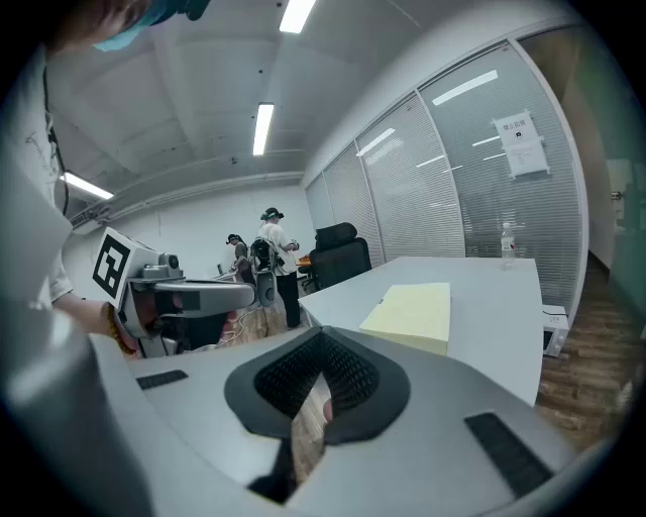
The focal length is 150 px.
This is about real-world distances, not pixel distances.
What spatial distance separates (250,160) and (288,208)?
153.6 cm

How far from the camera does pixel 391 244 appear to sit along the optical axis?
1.925 metres

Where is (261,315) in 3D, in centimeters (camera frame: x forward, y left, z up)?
(232.6, 103.5, -99.2)

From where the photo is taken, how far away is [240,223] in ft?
10.709

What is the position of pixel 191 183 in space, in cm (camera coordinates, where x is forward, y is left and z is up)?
(263.2, 304.4, 165.5)

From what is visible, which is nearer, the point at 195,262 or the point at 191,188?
the point at 191,188

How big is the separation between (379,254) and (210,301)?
7.294 ft

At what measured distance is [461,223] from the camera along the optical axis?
109.2cm

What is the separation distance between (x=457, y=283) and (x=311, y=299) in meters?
0.736

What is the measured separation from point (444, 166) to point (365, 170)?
3.522 feet

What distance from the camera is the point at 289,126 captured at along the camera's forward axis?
2.504 m

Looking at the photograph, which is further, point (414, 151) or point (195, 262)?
point (195, 262)

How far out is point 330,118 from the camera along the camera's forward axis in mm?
2127

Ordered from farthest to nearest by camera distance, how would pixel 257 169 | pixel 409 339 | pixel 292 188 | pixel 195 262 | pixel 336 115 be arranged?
pixel 292 188 > pixel 257 169 > pixel 195 262 > pixel 336 115 > pixel 409 339

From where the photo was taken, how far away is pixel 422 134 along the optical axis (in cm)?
111.8

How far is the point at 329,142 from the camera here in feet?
7.791

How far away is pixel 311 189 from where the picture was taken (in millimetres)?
3472

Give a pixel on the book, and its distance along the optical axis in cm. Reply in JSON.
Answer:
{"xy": [414, 311], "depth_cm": 40.2}
